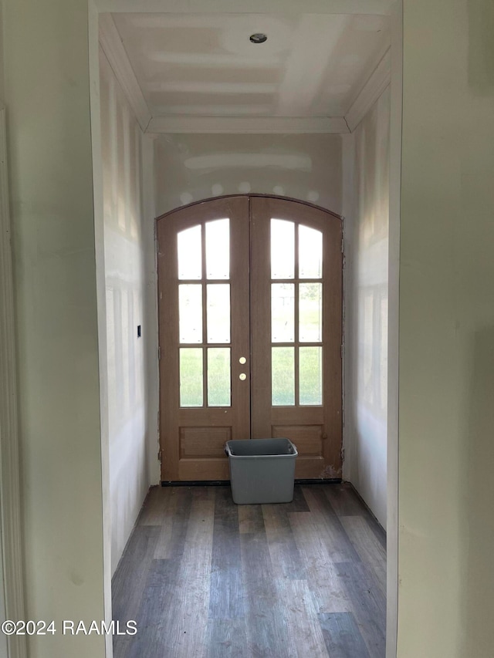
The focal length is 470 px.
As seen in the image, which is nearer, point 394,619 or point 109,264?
point 394,619

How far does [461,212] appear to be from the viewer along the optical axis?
1512 mm

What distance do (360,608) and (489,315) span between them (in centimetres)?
147

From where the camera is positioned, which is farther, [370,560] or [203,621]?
[370,560]

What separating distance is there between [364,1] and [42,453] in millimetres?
1770

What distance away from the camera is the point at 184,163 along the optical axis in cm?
342

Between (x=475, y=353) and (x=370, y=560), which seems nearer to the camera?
(x=475, y=353)

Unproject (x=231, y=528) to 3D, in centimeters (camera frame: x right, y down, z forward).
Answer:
(-10, 124, 288)

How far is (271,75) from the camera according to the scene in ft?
8.95

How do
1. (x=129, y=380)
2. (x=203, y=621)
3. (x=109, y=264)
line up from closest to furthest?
(x=203, y=621) → (x=109, y=264) → (x=129, y=380)

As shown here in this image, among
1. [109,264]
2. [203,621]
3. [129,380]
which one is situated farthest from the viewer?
[129,380]

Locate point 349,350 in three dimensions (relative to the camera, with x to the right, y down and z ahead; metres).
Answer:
(0.78, 0.17, 3.56)

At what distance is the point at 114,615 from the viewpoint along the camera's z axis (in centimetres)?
206

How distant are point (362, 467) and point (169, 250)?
2.10 metres

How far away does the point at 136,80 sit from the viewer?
2760 millimetres

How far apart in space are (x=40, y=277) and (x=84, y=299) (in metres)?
0.15

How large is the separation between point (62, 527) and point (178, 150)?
2.73 meters

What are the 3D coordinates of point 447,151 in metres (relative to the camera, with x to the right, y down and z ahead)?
(0.65, -0.57, 1.50)

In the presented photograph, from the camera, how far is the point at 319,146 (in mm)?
3463

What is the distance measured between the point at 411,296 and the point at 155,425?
248 centimetres

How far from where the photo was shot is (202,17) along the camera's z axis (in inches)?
83.8

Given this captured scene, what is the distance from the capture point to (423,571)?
154 centimetres

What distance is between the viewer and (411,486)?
1541 mm
